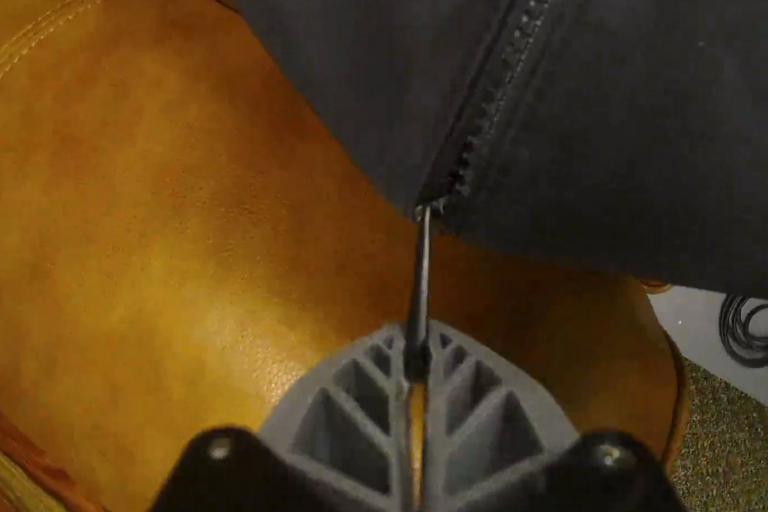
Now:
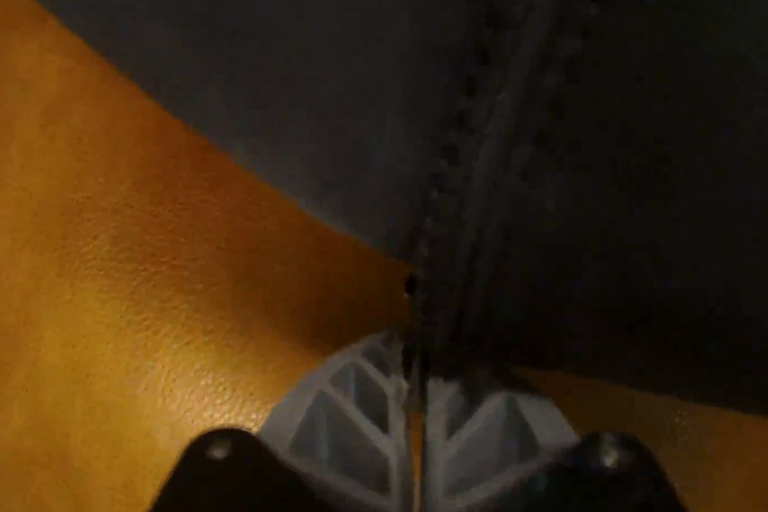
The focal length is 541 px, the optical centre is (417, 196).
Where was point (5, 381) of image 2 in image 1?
[112, 283]
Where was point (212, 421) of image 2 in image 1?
[265, 316]
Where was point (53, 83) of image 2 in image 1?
[173, 85]
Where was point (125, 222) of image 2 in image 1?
[219, 181]
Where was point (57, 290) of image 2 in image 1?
[165, 222]
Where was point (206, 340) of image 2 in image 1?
[267, 262]
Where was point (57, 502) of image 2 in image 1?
[133, 376]
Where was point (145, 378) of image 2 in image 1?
[222, 284]
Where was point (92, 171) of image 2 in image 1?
[199, 147]
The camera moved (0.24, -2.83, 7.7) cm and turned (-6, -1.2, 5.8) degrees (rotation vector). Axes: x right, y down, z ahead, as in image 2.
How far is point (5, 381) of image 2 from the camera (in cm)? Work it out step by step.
In image 1: (112, 283)
Lens distortion: too large to triangulate
Depth ≈ 14.0 cm
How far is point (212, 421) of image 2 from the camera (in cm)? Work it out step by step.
In image 1: (265, 316)
Lens distortion: too large to triangulate
Depth ≈ 13.5 cm
